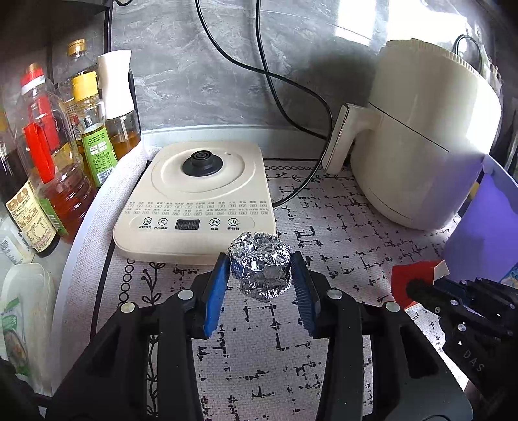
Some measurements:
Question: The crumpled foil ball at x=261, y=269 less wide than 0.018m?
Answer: no

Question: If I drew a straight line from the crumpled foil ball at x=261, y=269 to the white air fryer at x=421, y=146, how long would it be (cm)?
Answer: approx 23cm

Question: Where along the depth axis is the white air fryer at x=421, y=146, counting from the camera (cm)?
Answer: Approximately 17cm.

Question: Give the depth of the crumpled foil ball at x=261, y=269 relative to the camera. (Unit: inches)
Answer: Close to 4in.

